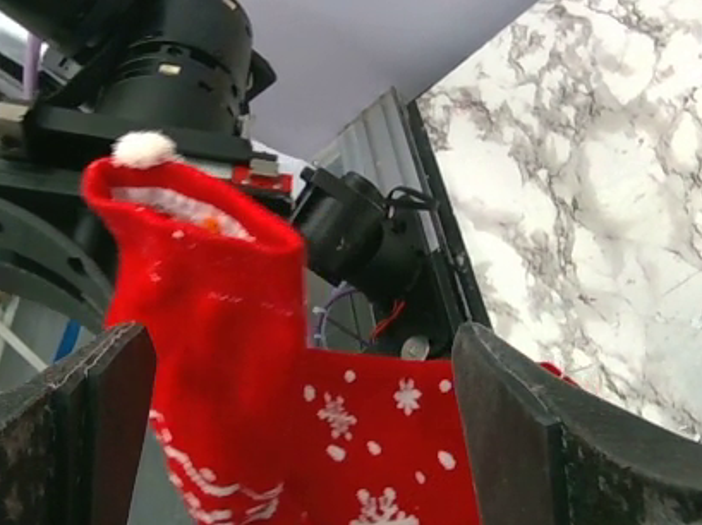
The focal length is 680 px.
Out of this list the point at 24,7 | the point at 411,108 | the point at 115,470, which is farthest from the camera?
the point at 411,108

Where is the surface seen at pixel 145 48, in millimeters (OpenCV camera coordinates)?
(-79, -82, 253)

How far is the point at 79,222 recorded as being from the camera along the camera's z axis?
20.4 centimetres

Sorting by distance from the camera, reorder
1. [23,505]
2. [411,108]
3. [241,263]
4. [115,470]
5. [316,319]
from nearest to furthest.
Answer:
[23,505] < [115,470] < [241,263] < [316,319] < [411,108]

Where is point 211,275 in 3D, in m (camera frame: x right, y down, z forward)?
(-0.029, 0.003, 0.140)

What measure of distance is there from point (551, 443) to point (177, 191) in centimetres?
11.2

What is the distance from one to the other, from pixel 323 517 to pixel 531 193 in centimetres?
44.8

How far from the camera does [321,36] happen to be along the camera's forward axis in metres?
0.772

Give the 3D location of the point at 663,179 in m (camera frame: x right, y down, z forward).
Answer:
(0.230, -0.061, 0.500)

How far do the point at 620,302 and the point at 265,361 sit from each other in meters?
0.388

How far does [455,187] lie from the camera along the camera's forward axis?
2.168 feet

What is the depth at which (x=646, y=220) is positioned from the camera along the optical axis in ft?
1.621

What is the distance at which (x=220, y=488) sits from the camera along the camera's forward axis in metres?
0.157

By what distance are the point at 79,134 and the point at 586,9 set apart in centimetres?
58.6

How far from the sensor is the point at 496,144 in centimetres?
64.8

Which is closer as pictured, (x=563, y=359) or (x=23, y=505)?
(x=23, y=505)

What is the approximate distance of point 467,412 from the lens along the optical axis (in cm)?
13.1

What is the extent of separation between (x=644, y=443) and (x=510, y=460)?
24mm

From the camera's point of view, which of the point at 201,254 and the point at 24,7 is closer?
the point at 201,254

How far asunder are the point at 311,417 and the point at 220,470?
0.055 metres

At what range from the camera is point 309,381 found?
0.704 ft

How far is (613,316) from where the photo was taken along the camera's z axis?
0.475 metres

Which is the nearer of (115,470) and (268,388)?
(115,470)
